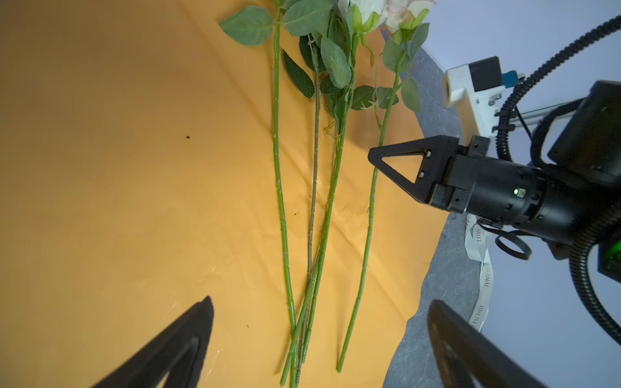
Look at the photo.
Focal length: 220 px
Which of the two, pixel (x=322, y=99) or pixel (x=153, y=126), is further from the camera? Pixel (x=322, y=99).
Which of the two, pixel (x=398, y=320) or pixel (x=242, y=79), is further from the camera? Pixel (x=398, y=320).
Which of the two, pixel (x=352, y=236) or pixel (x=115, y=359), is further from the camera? Pixel (x=352, y=236).
